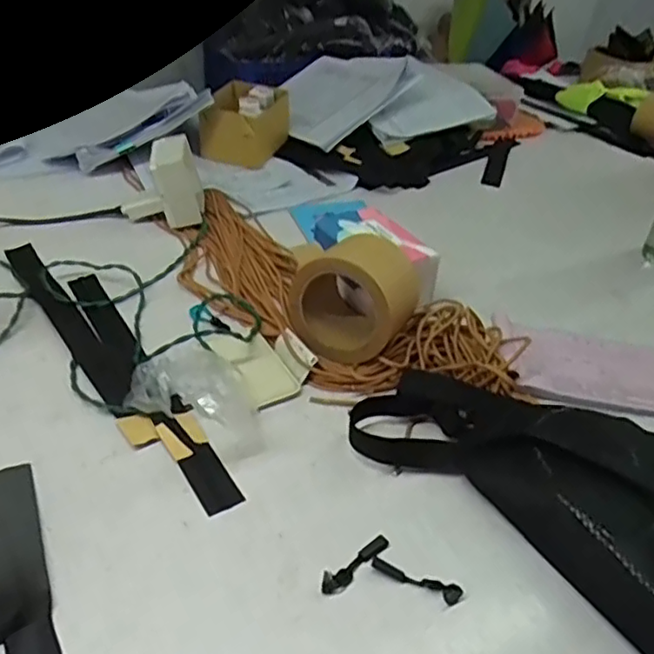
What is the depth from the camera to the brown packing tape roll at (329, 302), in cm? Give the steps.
Opposite edges: (288, 296), (419, 296)
Real span across the line of sight ≈ 12.6 cm
Span in the image = 419 − 288 = 131 px
Focal length ≈ 630 px
Depth = focal length × real span / span in the image = 630 × 12.6 / 131 = 60.6 cm
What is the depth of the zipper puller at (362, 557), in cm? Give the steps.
Opposite edges: (321, 589), (389, 544)
Real span across the line of sight ≈ 5.7 cm
Span in the image = √((389 − 321)² + (589 − 544)²) = 82 px
Depth = focal length × real span / span in the image = 630 × 5.7 / 82 = 43.8 cm
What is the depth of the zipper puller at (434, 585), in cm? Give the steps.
Opposite edges: (373, 558), (460, 598)
Real span across the line of sight ≈ 6.7 cm
Span in the image = √((460 − 373)² + (598 − 558)²) = 96 px
Depth = focal length × real span / span in the image = 630 × 6.7 / 96 = 44.0 cm
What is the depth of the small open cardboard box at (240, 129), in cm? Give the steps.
Opposite edges: (199, 124), (289, 124)
Real span across the line of sight ≈ 14.1 cm
Span in the image = 289 − 199 = 90 px
Depth = focal length × real span / span in the image = 630 × 14.1 / 90 = 98.7 cm
